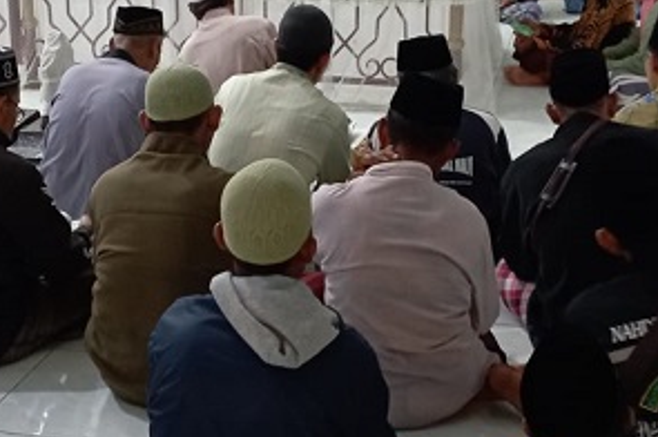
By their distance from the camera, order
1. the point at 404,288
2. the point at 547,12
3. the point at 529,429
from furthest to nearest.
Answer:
the point at 547,12 → the point at 404,288 → the point at 529,429

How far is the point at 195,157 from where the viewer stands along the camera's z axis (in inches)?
122

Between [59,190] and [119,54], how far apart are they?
20.4 inches

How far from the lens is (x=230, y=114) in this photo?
12.2ft

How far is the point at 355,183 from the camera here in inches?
115

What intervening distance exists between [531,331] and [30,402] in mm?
1369

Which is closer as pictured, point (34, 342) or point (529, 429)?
point (529, 429)

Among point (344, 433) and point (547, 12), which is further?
point (547, 12)

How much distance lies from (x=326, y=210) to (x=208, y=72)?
1731 millimetres

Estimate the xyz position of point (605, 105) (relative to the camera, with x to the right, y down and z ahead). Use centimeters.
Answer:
(74, -31, 345)

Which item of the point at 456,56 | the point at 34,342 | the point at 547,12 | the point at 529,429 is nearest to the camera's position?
the point at 529,429

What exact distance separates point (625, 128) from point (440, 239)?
0.53 m

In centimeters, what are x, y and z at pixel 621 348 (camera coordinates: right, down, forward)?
(52, 23, 230)

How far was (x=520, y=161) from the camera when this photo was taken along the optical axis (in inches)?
134

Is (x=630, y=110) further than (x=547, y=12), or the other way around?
(x=547, y=12)

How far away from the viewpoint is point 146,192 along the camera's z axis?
305 centimetres

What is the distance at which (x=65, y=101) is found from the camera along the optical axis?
405 centimetres

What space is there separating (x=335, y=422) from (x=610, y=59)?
4567 millimetres

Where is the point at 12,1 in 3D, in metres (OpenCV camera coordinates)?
(-1.64, -1.13, 6.29)

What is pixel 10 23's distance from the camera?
6322 millimetres

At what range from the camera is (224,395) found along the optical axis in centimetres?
205

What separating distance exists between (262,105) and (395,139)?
2.61ft

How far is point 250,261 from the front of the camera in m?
2.16
